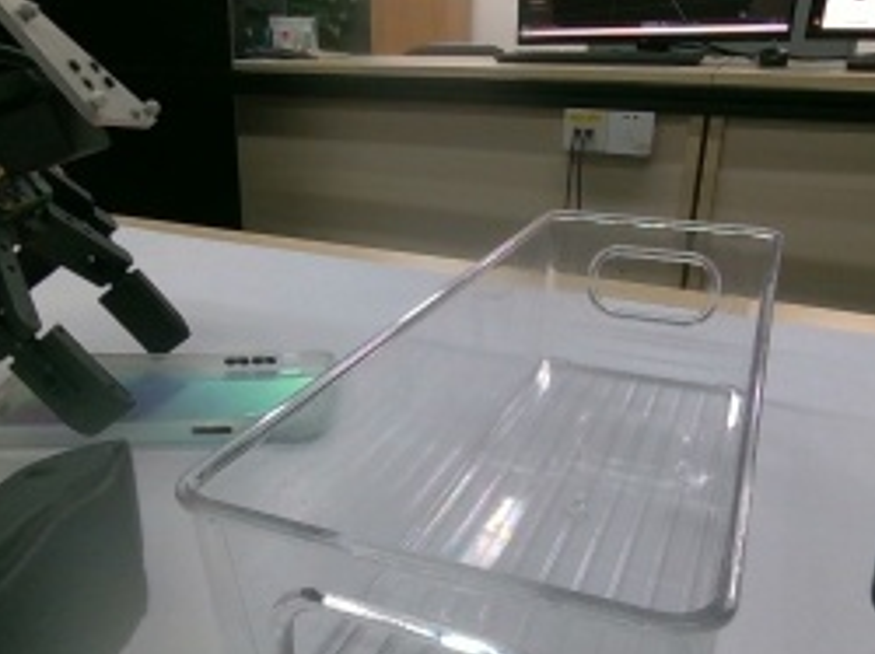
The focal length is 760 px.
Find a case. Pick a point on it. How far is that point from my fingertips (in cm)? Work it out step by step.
Where the fingertips would meet: at (500, 459), depth ≈ 11.2 cm
Case: at (509, 477), depth ≈ 28.1 cm
Forward = object depth − fingertip depth = 28.1 − 11.2 = 16.9 cm
Right of the fingertips ≈ 1.7 cm
Down from the fingertips ≈ 1.7 cm
Straight-line distance = √(forward² + right² + down²) = √(16.9² + 1.7² + 1.7²) = 17.1 cm
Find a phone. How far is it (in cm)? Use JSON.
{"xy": [208, 393], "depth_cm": 34.3}
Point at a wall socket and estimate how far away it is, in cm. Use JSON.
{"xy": [603, 131], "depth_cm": 143.2}
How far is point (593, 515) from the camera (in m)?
0.260
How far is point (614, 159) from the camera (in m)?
1.461
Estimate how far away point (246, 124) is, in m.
1.717
